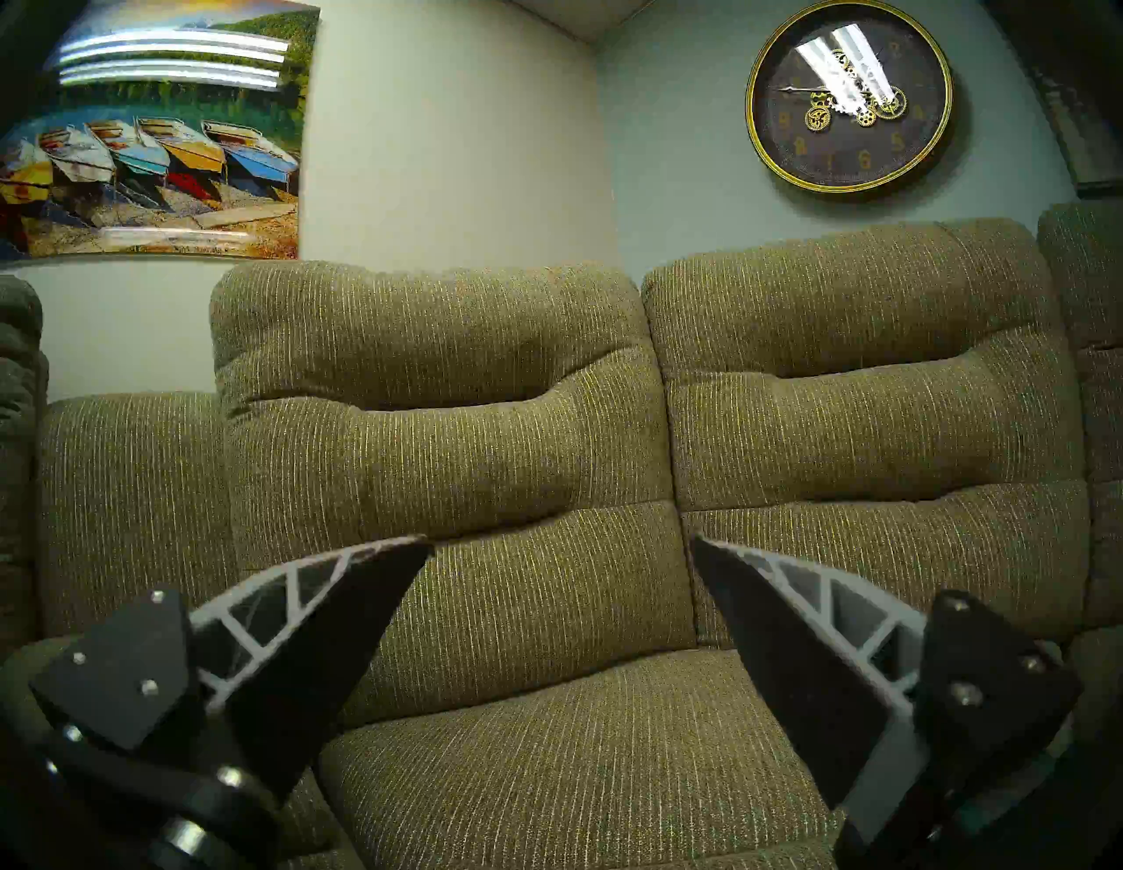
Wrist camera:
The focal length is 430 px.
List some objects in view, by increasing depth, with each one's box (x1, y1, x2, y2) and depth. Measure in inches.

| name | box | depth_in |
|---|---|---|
| brown fabric sofa | [37, 220, 1091, 870] | 20.2 |
| colorful boat picture | [135, 118, 226, 173] | 29.9 |
| colorful boat picture | [202, 120, 299, 189] | 33.7 |
| round black wall clock | [746, 0, 953, 193] | 36.5 |

